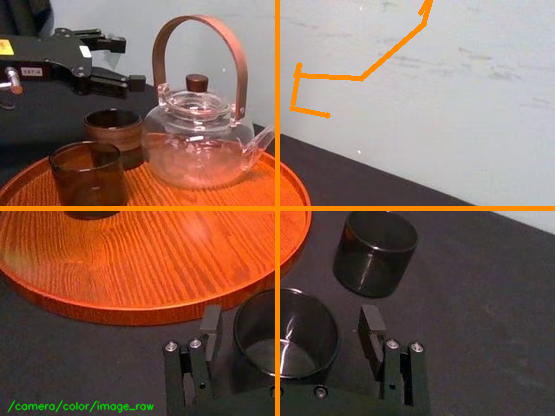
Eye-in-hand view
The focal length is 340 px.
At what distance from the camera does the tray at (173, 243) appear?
Close to 34.3 centimetres.

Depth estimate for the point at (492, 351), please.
About 28.5 centimetres.

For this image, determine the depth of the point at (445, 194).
Its depth is about 50.5 centimetres.

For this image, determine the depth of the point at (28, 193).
About 38.0 centimetres from the camera.

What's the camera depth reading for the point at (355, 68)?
I'd say 52.0 centimetres.

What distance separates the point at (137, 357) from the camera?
24.3 centimetres.

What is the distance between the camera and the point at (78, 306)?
About 25.2 centimetres.

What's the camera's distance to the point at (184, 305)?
Depth: 26.3 centimetres.

